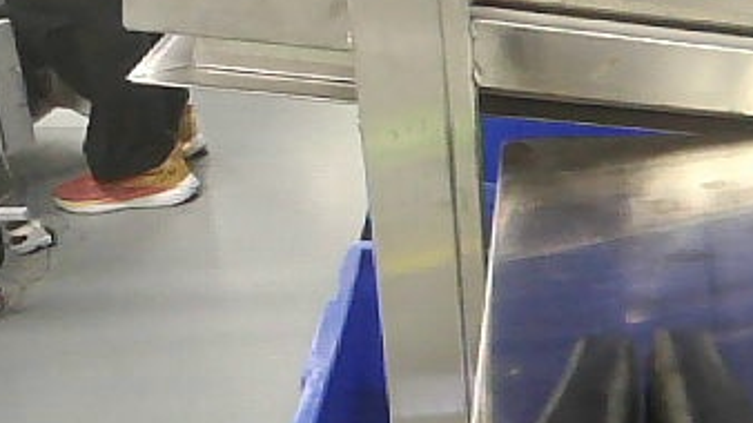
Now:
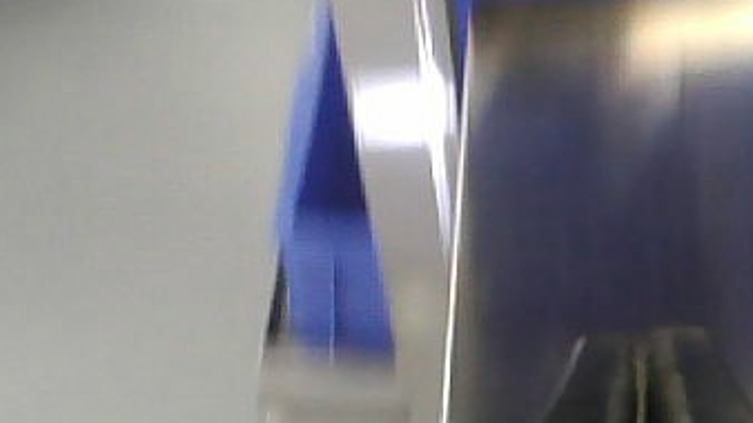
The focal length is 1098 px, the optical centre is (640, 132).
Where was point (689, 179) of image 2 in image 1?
[724, 278]
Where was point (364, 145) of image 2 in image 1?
[389, 319]
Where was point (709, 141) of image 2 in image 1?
[742, 248]
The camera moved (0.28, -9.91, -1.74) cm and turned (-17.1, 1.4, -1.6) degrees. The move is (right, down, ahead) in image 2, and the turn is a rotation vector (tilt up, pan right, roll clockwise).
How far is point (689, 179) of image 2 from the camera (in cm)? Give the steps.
Same point in image 1: (724, 278)
Lens distortion: small
Corrected for the turn = (724, 278) rotated by (17.1, -1.4, 1.6) degrees = (698, -50)
Parallax in y = -50 - 179 = -229 px
Pixels from centre = -50 - 132 = -182 px
Depth = (focal length × move down - pixels from centre × move ahead) / parallax = (1098 × (-9.91) - (-182) × (-1.74)) / (-229) = (-10881.18 - 316.68) / (-229) = -11197.86 / (-229) = 48.9 cm
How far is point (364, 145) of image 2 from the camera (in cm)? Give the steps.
Same point in image 1: (389, 319)
Lens distortion: small
Corrected for the turn = (389, 319) rotated by (17.1, -1.4, 1.6) degrees = (361, -19)
Parallax in y = -19 - 145 = -164 px
Pixels from centre = -19 - 132 = -151 px
Depth = (focal length × move down - pixels from centre × move ahead) / parallax = (1098 × (-9.91) - (-151) × (-1.74)) / (-164) = (-10881.18 - 262.74) / (-164) = -11143.92 / (-164) = 68.0 cm
